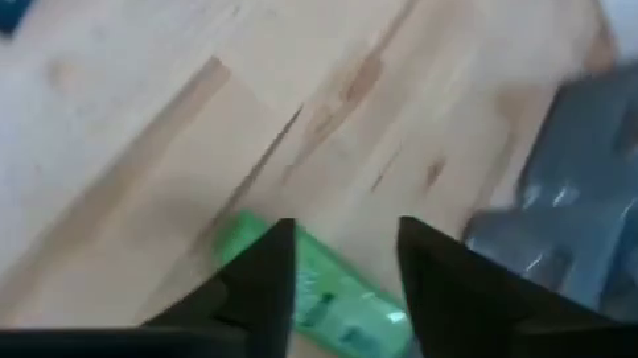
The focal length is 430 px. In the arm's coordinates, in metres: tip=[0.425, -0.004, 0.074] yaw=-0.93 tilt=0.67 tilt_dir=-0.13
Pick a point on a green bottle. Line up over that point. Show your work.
Green bottle: at (350, 317)
Going straight down, the gripper lands at: (245, 230)
Gap right in the image ≈ 0.037 m
Gap up in the image ≈ -0.035 m
Image right, in the arm's axes = (cos(yaw), sin(yaw)) = (cos(-0.93), sin(-0.93)) = (0.598, -0.802)
Image up, in the arm's axes = (-sin(yaw), cos(yaw)) = (0.802, 0.598)
Move = gap right × image right + gap up × image up = 0.037 × (0.598, -0.802) + (-0.035) × (0.802, 0.598) = (-0.006, -0.051) m
Goal = tip + move = (0.425, -0.004) + (-0.006, -0.051) = (0.419, -0.055) m
Length of the move = √((-0.006)² + (-0.051)²) = 0.051 m
Lined up to begin with (within 0.02 m)? 0.051 ≥ 0.02, so no
